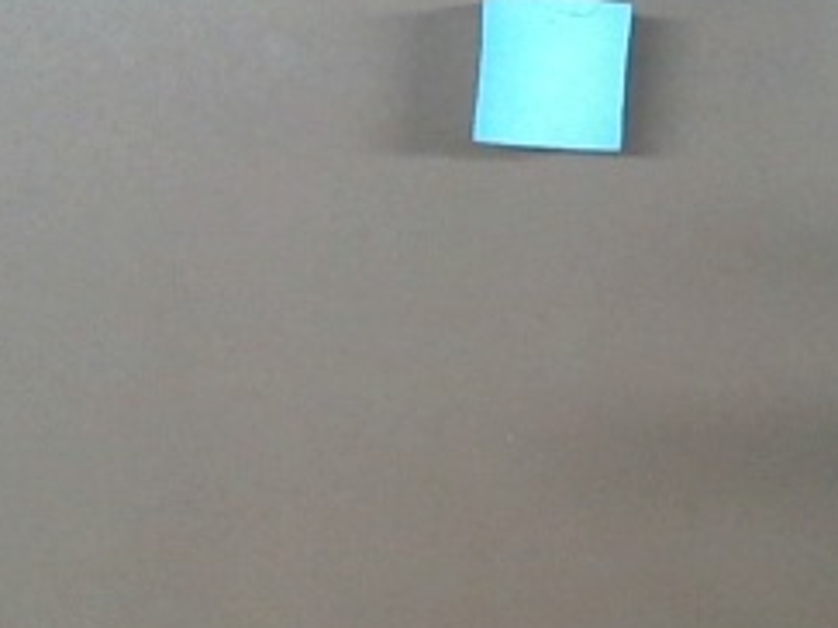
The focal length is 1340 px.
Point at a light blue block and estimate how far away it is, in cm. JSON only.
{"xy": [550, 53], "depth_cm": 53.6}
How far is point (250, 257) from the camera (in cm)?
62.0
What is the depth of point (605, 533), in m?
0.64
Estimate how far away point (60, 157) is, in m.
0.61
